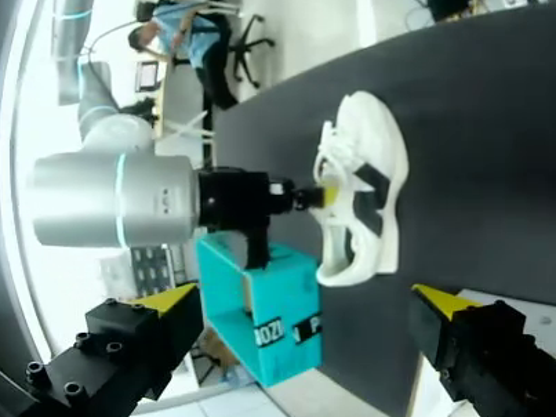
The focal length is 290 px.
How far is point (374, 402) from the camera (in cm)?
47.1
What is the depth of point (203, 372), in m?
2.92
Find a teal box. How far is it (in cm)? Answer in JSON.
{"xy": [276, 341], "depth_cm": 53.0}
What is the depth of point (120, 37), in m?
2.56
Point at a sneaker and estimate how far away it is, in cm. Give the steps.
Location: (363, 155)
Edge pixels: (360, 91), (360, 282)
Apparent size = 282 − 91 = 191 px
True size ≈ 28.2 cm
Distance = focal length × true size / apparent size = 290 × 28.2 / 191 = 42.8 cm
